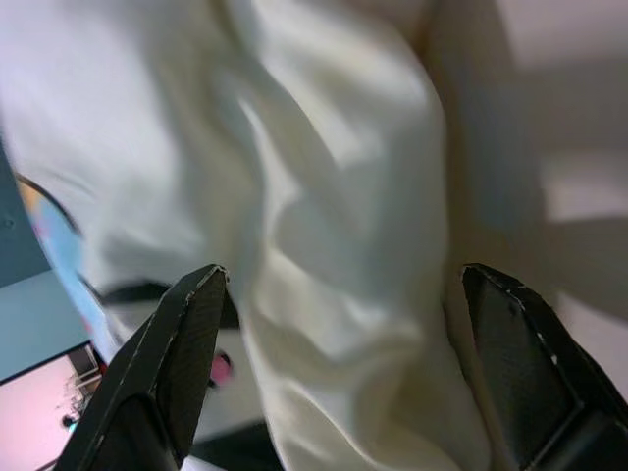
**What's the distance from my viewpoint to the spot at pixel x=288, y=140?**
That's 0.103m.

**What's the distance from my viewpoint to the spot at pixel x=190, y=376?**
That's 0.083m.

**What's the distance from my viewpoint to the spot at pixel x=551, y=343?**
That's 0.074m.

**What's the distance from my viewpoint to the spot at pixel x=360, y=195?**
That's 0.096m.

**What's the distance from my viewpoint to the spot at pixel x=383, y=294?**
That's 0.105m.

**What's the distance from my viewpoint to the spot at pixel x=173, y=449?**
That's 0.076m.

